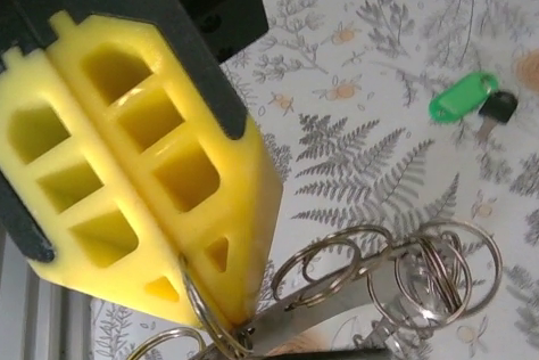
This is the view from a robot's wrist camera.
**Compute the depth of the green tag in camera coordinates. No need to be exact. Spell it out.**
twenty-eight centimetres

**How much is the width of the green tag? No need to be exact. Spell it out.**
two centimetres

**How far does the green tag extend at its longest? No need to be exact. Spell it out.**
five centimetres

